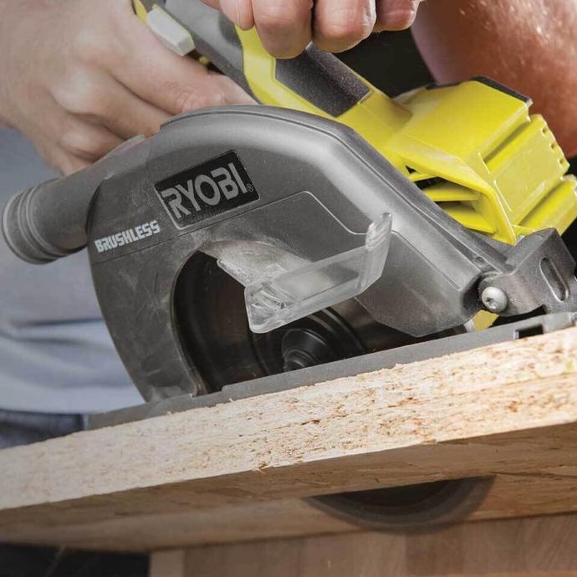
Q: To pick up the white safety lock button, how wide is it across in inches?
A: Something like 0.6 inches.
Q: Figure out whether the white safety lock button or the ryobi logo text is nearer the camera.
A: The ryobi logo text, I think.
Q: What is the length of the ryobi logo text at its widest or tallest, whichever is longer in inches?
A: I make the ryobi logo text about 1.9 inches.
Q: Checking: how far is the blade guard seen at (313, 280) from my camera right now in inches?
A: 26.1 inches.
